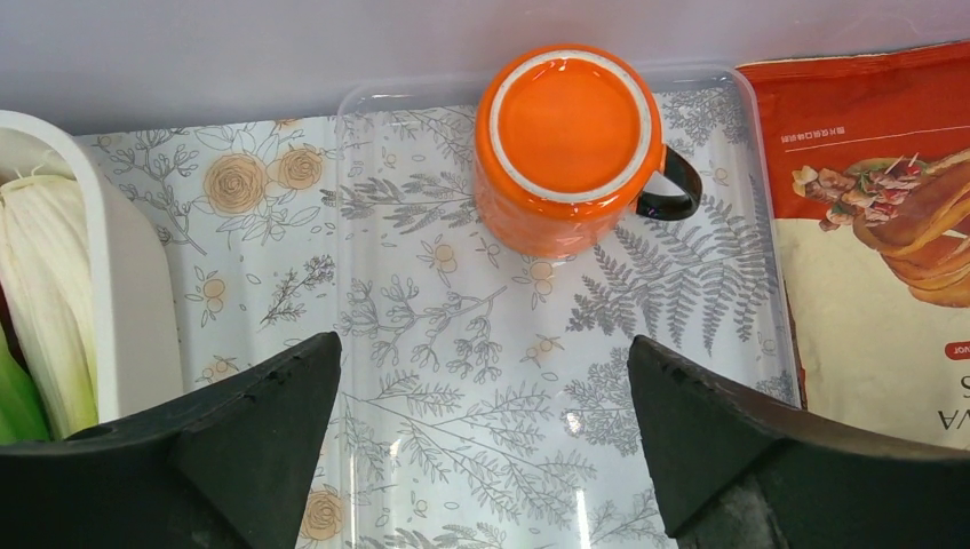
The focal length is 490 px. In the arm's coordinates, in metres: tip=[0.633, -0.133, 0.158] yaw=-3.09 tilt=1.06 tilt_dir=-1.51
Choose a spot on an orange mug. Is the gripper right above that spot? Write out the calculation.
Orange mug: at (571, 149)
Where the gripper would land: (483, 356)
Gap right in the picture ≈ 0.037 m
Gap up in the picture ≈ 0.086 m
Picture right, in the arm's axes = (cos(yaw), sin(yaw)) = (cos(-3.09), sin(-3.09)) = (-0.999, -0.052)
Picture up, in the arm's axes = (-sin(yaw), cos(yaw)) = (0.052, -0.999)
Move = gap right * picture right + gap up * picture up = 0.037 * (-0.999, -0.052) + 0.086 * (0.052, -0.999) = (-0.032, -0.088) m
New position = tip + move = (0.633, -0.133) + (-0.032, -0.088) = (0.601, -0.221) m
Distance to move = sqrt((-0.032)^2 + (-0.088)^2) = 0.094 m
Lined up (within 0.02 m)? 0.094 >= 0.02, so no
